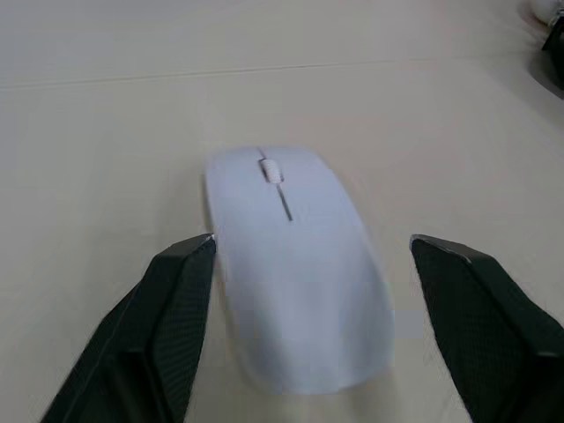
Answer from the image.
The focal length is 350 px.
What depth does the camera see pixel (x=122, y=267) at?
Maybe 127 millimeters.
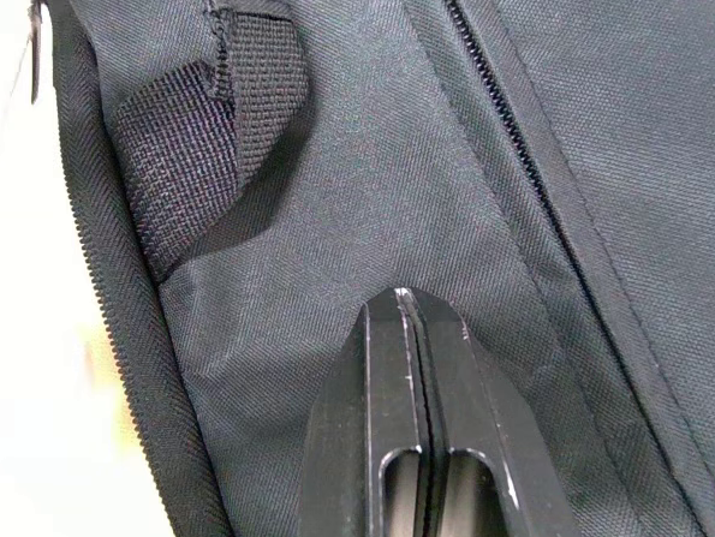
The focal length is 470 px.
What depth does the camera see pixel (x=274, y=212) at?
Maybe 111 millimeters.
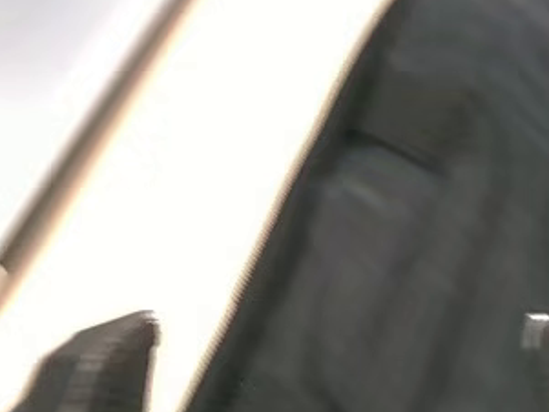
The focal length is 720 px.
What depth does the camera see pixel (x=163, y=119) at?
Maybe 286 millimeters.
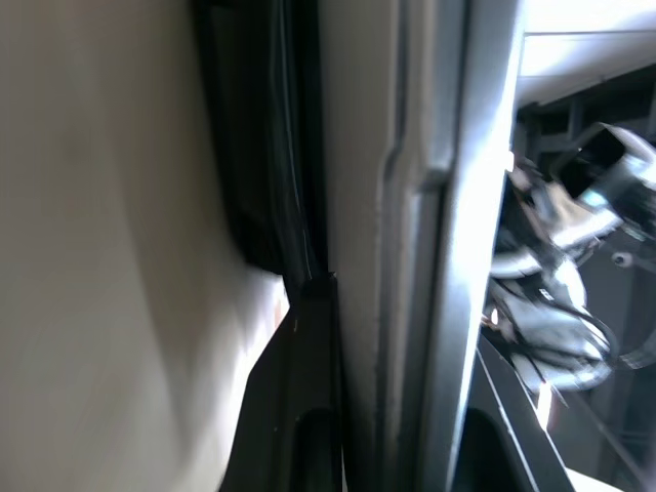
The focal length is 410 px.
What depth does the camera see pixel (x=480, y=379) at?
Maybe 66 millimeters.
